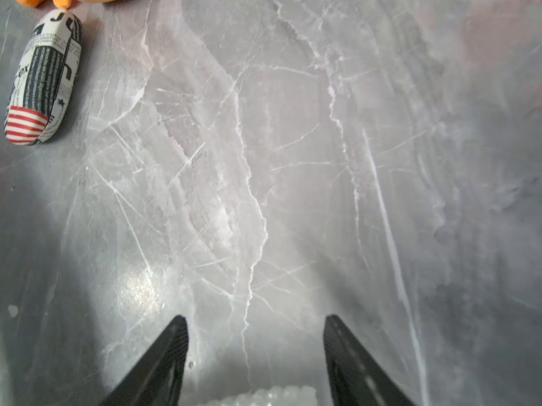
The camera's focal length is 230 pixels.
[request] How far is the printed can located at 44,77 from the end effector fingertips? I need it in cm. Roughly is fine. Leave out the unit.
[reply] 31
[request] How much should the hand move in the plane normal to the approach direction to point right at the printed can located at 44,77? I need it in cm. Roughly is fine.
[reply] left 22, up 8
